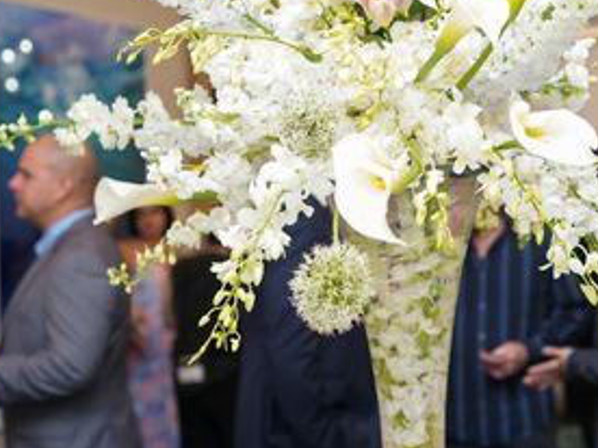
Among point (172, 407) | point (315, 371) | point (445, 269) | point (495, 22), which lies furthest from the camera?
point (172, 407)

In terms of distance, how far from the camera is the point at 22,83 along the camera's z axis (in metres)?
5.64

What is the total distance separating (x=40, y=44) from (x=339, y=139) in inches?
185

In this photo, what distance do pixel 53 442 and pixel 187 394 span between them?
4.37ft

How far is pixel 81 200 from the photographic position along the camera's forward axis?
10.4ft

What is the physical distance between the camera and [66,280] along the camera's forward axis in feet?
9.78

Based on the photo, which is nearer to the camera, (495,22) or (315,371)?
(495,22)

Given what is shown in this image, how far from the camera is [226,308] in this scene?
1.21 metres

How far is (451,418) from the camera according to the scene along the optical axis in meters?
3.29

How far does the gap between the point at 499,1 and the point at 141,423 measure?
4.19 metres

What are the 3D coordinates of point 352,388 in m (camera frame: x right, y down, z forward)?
(0.14, 0.42, 3.10)

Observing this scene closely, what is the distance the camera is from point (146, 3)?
6.57 meters

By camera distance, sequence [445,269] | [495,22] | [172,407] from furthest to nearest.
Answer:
[172,407], [445,269], [495,22]

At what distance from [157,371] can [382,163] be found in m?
4.07

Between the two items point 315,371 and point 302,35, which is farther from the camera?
point 315,371

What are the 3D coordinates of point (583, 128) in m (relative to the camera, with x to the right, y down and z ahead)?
(0.30, -0.10, 1.24)

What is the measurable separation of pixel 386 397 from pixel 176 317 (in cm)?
285

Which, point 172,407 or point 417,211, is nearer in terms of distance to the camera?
point 417,211

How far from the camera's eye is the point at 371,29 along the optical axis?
4.62 ft

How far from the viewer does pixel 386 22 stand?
1349mm

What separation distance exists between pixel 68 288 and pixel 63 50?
3.15 m

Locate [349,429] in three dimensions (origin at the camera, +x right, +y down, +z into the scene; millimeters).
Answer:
(130, 517, 3048)

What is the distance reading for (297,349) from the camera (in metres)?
2.97
